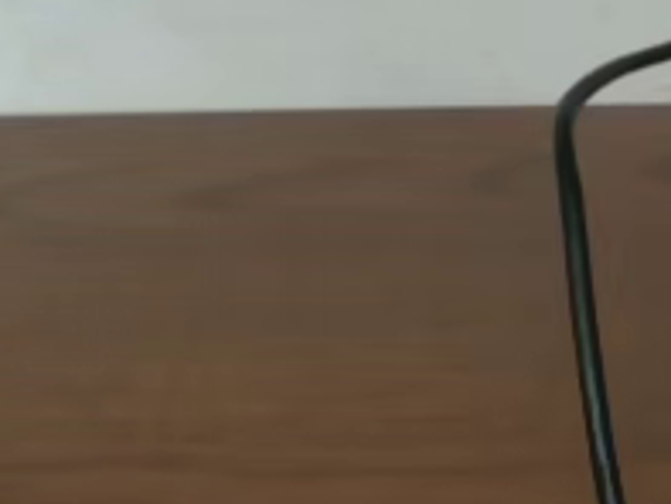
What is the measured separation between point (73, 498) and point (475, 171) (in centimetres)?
26.2

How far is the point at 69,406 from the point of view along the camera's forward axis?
40.9 cm

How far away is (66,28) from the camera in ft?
2.04

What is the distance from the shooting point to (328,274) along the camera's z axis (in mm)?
470

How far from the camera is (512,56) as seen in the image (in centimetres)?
60.2

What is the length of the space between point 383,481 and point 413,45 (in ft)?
1.03

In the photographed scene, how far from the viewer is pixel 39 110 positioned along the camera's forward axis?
647mm

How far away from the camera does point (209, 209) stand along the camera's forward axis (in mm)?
534

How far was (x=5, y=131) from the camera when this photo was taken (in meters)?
0.64

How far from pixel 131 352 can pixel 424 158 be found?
19.5 centimetres

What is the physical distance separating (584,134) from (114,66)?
0.856 ft

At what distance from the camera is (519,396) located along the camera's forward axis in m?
0.38

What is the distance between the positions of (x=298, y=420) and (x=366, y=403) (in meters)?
0.03

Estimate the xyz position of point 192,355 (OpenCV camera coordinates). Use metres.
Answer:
(-0.053, 0.040, 0.430)

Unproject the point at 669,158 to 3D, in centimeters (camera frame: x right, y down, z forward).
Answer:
(16.6, -4.6, 53.3)

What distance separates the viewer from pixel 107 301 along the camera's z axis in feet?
1.54

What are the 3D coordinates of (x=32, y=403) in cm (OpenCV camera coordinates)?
(-10.8, 5.5, 41.2)
